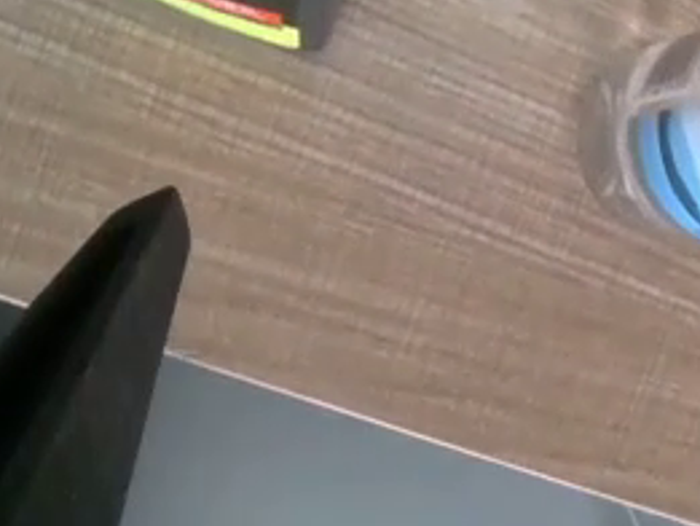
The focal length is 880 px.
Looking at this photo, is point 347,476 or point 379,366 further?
point 347,476

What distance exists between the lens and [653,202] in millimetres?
205

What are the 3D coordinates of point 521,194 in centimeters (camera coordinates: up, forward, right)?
(1.8, 23.1, 4.6)

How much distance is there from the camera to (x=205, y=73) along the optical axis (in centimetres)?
22.3

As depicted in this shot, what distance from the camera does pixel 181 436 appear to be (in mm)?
1028

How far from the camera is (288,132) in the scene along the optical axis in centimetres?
22.5

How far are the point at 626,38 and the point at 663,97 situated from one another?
47mm

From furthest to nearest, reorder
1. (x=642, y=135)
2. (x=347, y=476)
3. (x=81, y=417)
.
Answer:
(x=347, y=476), (x=642, y=135), (x=81, y=417)

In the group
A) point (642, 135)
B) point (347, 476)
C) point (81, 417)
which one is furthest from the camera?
point (347, 476)

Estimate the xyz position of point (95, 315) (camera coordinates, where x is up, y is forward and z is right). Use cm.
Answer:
(-0.6, 9.9, -2.7)

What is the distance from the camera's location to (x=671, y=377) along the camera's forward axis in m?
0.24

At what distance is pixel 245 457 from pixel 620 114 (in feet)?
2.91

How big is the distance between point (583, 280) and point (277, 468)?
0.85m

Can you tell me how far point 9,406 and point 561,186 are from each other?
0.17 meters

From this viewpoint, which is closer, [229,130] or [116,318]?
[116,318]

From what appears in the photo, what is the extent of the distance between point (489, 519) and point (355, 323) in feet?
2.97

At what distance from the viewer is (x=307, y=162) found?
0.742 ft

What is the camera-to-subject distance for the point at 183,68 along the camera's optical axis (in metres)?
0.22

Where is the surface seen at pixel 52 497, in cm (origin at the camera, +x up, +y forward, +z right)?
(-2.1, 8.3, -2.7)

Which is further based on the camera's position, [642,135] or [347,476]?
[347,476]

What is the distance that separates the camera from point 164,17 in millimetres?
221

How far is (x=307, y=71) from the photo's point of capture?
22.4 cm

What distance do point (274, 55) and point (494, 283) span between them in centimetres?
8.2
